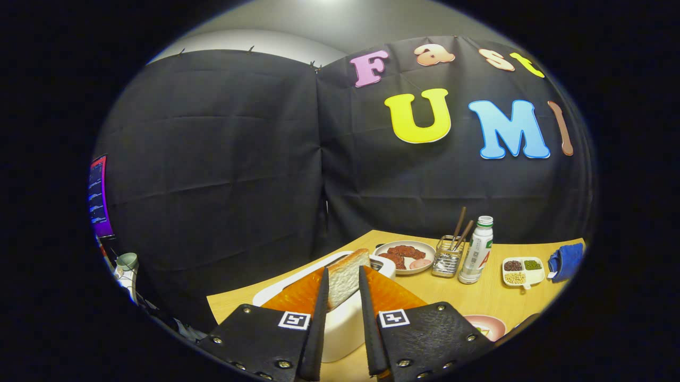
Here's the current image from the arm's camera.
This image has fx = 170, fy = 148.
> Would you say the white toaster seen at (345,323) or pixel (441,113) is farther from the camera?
Pixel (441,113)
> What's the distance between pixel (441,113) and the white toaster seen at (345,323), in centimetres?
85.8 cm
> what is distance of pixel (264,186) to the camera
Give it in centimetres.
80.9 cm
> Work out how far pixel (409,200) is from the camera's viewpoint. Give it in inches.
30.4 in
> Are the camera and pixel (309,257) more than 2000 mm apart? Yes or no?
No
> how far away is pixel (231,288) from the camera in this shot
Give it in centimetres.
62.4 cm
